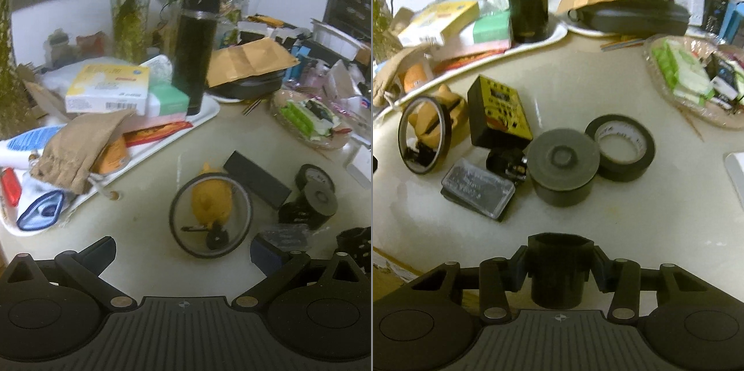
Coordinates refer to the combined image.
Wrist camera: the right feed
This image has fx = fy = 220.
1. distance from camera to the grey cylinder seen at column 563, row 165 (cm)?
16.9 centimetres
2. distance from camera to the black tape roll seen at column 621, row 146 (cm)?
22.5 centimetres
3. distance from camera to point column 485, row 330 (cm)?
4.5 centimetres
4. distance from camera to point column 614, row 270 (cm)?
9.2 centimetres
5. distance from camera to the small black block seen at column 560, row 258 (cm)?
10.9 centimetres
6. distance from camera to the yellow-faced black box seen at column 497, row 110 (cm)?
19.1 centimetres
